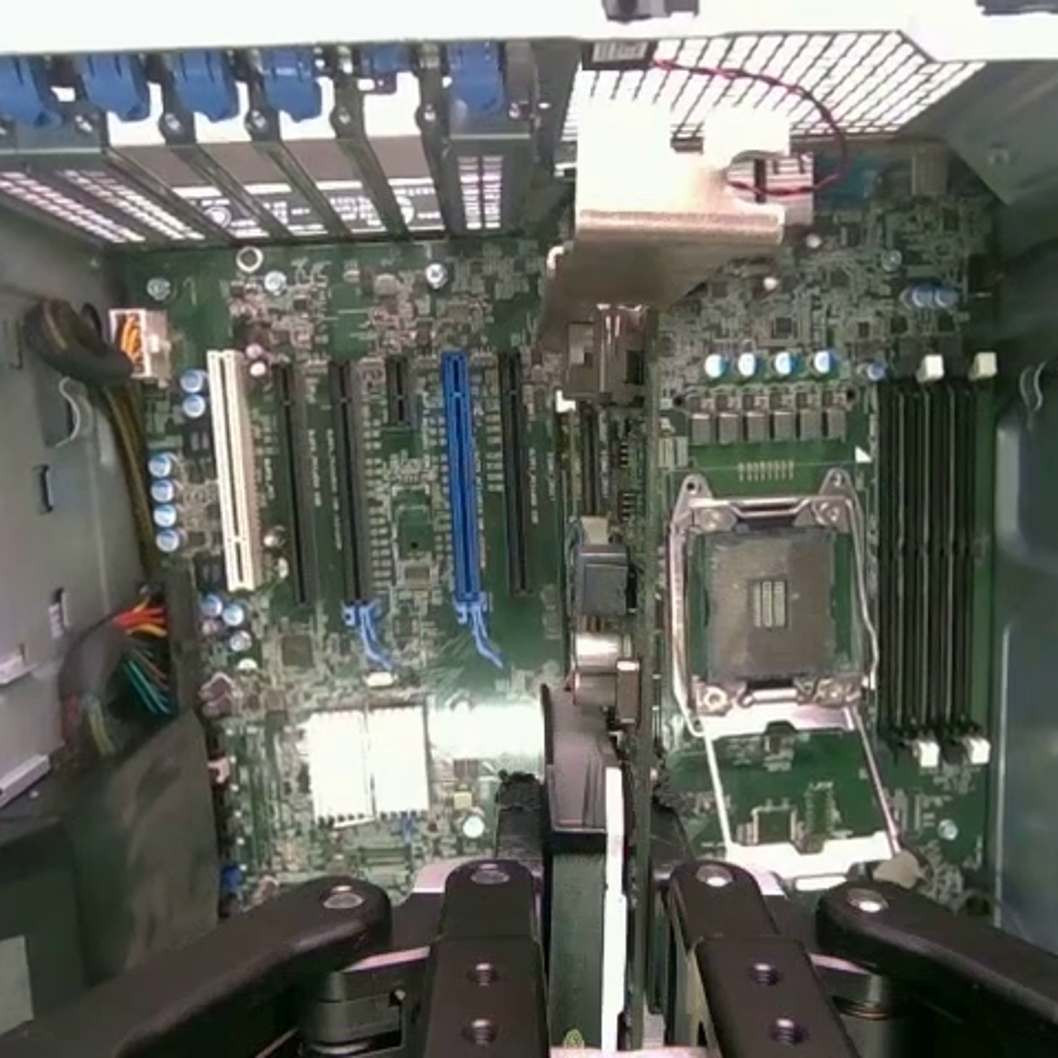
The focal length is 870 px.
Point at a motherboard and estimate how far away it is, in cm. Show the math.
Position in the image: (386, 486)
Endpoints: (160, 539), (989, 530)
Span in the image = sqrt((989 - 160)**2 + (539 - 530)**2) = 829 px
Physical span ~ 31.6 cm
Depth = focal length * physical span / span in the image = 870 * 31.6 / 829 = 33.2 cm
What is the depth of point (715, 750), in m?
0.342
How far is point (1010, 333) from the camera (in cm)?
32.1
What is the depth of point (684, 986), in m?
0.092
